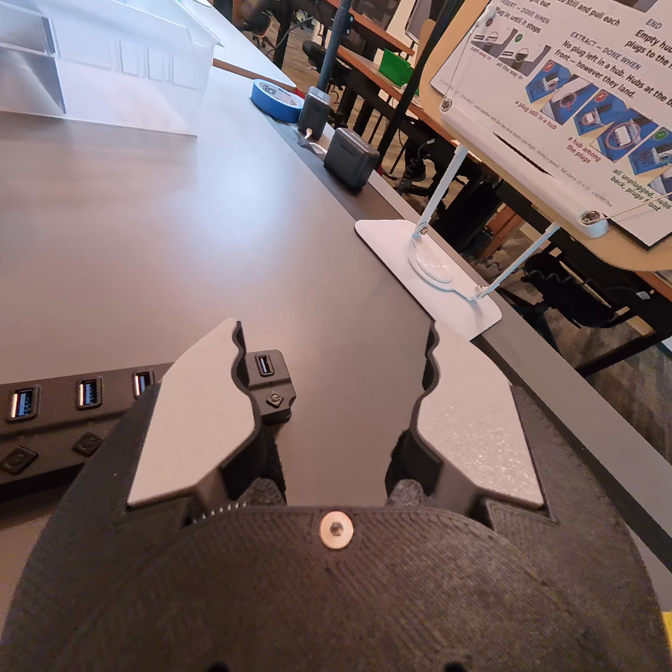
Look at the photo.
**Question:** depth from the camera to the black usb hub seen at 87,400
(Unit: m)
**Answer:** The camera is 0.136 m from the black usb hub seen at 87,400.

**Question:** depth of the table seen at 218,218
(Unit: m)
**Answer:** The camera is 0.288 m from the table seen at 218,218.

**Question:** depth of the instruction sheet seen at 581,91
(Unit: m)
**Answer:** The camera is 0.247 m from the instruction sheet seen at 581,91.

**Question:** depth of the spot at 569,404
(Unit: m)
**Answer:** The camera is 0.361 m from the spot at 569,404.

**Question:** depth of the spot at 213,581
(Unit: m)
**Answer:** The camera is 0.044 m from the spot at 213,581.

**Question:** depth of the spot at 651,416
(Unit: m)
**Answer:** The camera is 2.088 m from the spot at 651,416.

